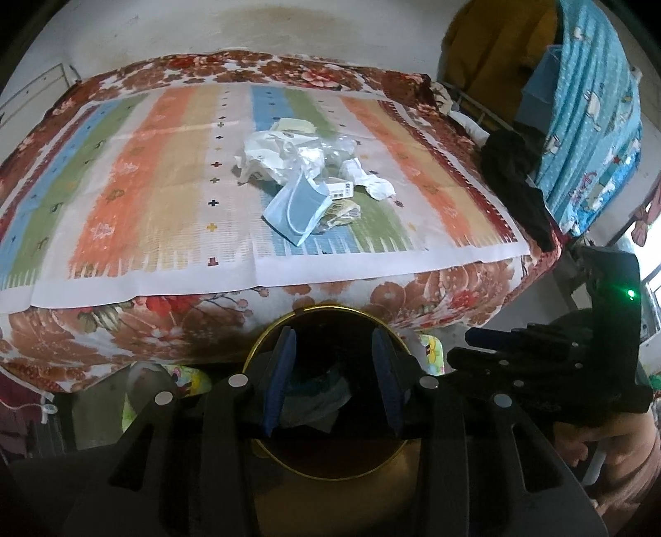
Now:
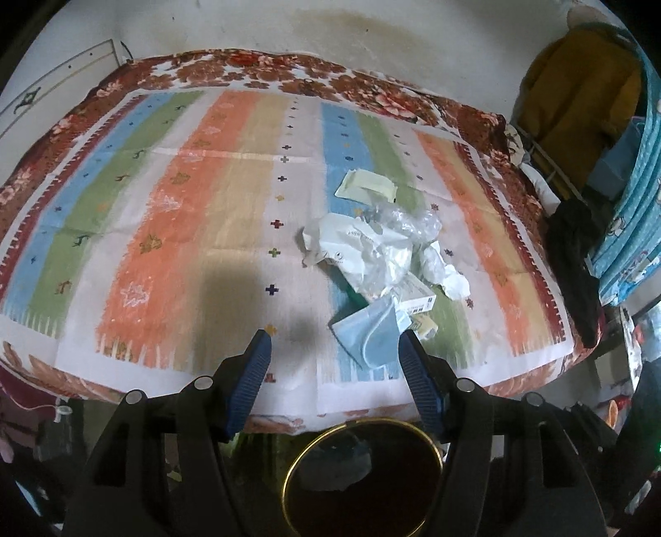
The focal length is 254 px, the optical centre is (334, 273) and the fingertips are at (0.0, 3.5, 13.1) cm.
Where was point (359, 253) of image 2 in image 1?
[277, 154]
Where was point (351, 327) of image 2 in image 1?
[277, 207]
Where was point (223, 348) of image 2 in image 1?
[173, 246]
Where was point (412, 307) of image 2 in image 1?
[332, 191]
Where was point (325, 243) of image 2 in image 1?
[249, 151]
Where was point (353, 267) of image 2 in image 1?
[273, 164]
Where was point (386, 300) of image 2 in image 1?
[299, 172]
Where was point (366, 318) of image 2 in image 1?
[286, 193]
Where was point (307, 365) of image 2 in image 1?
[244, 247]
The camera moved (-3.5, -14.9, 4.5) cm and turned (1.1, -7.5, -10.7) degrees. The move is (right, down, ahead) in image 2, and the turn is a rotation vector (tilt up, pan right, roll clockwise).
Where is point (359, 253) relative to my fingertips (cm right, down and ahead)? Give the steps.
Same point in image 1: (277, 154)
Lens distortion: too large to triangulate
Depth by eye: about 28.7 cm
Right of the camera = (x - centre x) * depth / focal length = (359 - 334) * 28.7 / 254 = 2.8 cm
Down from the camera = (y - centre y) * depth / focal length = (253 - 273) * 28.7 / 254 = -2.3 cm
From the fingertips = (right, down, depth) - fingertips = (2.8, -2.3, 28.7) - (0.0, 3.5, 13.1) = (2.8, -5.8, 15.6) cm
Would closing now pinch that exact spot? no
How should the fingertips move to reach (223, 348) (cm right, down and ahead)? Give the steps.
Same point in image 1: (173, 246)
Lens distortion: too large to triangulate
Depth by eye: about 26.2 cm
Right of the camera: about -12.6 cm
Down from the camera: about 8.6 cm
From the fingertips = (right, down, depth) - fingertips = (-12.6, 8.6, 26.2) - (0.0, 3.5, 13.1) = (-12.6, 5.1, 13.1) cm
Would closing now pinch that exact spot? no
